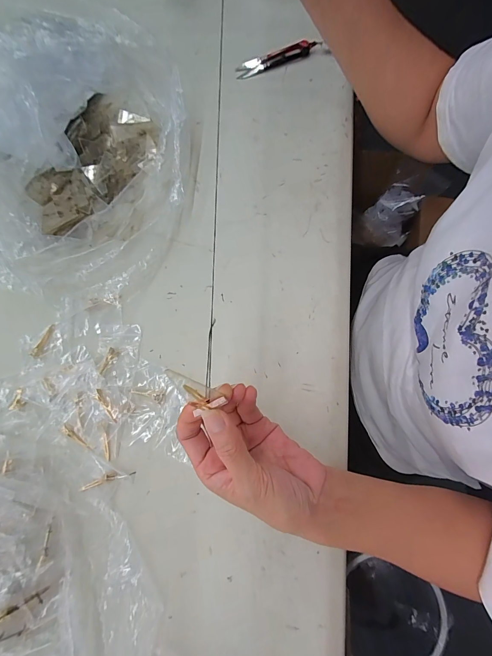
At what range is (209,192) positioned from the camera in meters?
0.374

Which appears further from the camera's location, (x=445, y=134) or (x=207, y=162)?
(x=207, y=162)

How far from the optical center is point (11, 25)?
0.355 m

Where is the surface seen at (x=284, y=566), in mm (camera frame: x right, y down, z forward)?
(40, 238, 270)

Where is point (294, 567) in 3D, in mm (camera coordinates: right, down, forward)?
(49, 238, 268)

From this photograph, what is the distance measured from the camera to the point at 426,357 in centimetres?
26.8

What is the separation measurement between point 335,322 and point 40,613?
1.358ft

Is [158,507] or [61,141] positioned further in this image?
[61,141]

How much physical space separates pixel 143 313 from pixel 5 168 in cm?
22.3

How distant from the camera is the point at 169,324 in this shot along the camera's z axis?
1.173ft

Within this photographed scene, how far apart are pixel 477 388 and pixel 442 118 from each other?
0.947 ft

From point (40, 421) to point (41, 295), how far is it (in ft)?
0.462

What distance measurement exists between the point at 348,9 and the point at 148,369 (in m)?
0.421

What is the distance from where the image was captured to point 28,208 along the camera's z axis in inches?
15.37

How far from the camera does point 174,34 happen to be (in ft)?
1.547

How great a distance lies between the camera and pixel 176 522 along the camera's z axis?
29.8 centimetres

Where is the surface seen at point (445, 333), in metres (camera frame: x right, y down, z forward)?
(0.180, 0.006, 0.242)

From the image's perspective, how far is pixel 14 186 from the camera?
0.382m

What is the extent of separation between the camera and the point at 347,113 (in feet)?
1.274

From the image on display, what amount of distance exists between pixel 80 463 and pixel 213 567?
179mm

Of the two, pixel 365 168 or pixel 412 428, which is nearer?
pixel 412 428

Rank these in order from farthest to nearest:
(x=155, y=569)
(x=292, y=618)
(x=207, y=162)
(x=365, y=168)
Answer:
1. (x=365, y=168)
2. (x=207, y=162)
3. (x=155, y=569)
4. (x=292, y=618)

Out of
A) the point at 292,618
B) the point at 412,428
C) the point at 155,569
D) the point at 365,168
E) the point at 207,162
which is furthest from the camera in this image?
the point at 365,168
